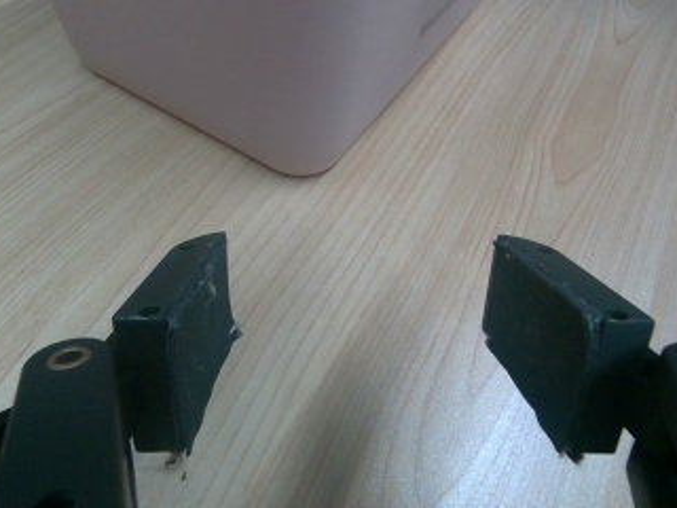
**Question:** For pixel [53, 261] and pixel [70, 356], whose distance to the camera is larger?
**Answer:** Looking at pixel [53, 261] and pixel [70, 356], the one further back is pixel [53, 261].

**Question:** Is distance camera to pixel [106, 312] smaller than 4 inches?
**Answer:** No.

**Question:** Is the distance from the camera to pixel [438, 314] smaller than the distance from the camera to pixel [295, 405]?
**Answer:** No.

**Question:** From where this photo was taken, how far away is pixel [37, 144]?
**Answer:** The distance between the lens and pixel [37, 144] is 7.7 inches.

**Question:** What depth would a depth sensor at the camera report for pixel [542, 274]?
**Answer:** The distance between the lens and pixel [542, 274] is 3.4 inches.

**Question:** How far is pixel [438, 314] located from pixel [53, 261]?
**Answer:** From pixel [438, 314] to pixel [53, 261] it is 5.7 inches.

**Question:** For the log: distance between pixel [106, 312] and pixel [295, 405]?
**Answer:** The vector from pixel [106, 312] to pixel [295, 405] has a length of 2.9 inches.

